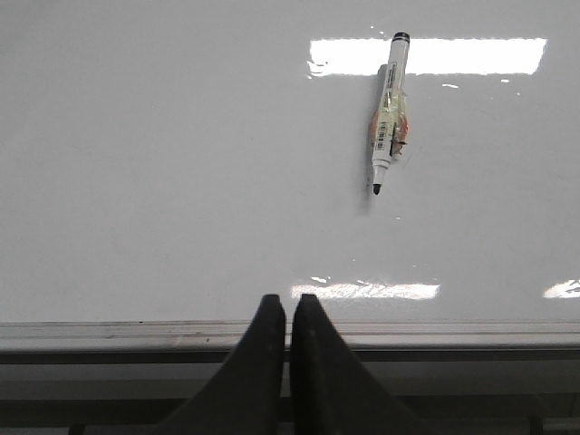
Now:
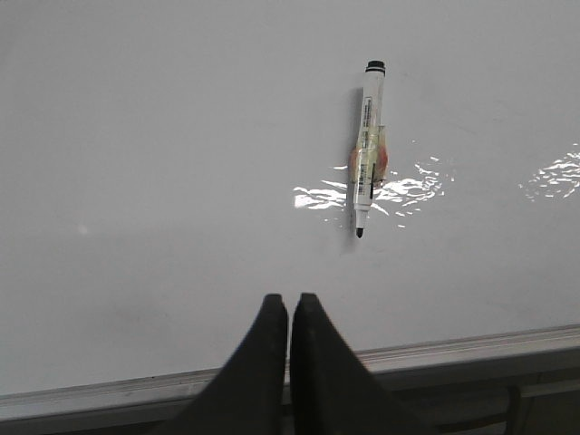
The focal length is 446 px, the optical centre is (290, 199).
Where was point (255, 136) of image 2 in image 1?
[279, 95]
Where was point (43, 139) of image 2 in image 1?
[75, 75]
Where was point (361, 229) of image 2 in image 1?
[378, 186]
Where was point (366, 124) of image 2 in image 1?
[389, 86]
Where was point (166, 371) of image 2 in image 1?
[155, 316]
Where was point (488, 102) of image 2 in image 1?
[508, 90]
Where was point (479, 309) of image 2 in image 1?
[500, 289]
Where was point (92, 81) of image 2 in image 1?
[133, 31]
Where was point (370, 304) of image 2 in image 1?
[382, 271]
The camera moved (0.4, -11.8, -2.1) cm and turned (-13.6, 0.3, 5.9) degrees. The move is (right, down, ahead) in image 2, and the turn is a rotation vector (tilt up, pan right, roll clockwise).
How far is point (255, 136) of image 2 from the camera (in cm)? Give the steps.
Match in image 1: (279, 95)
Lens distortion: small
Corrected for the turn = (279, 95) rotated by (13.6, -0.3, -5.9) degrees = (258, -23)
Disparity in y = -23 - 136 = -159 px
Pixels from centre = -23 - 199 = -222 px
Depth = (focal length × move down - pixels from centre × move ahead) / disparity = (446 × (-11.8) - (-222) × (-2.1)) / (-159) = (-5262.8 - 466.2) / (-159) = -5729 / (-159) = 36.0 cm
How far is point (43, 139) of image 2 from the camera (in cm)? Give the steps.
Match in image 1: (75, 75)
Lens distortion: small
Corrected for the turn = (75, 75) rotated by (13.6, -0.3, -5.9) degrees = (33, -23)
Disparity in y = -23 - 139 = -162 px
Pixels from centre = -23 - 199 = -222 px
Depth = (focal length × move down - pixels from centre × move ahead) / disparity = (446 × (-11.8) - (-222) × (-2.1)) / (-162) = (-5262.8 - 466.2) / (-162) = -5729 / (-162) = 35.4 cm
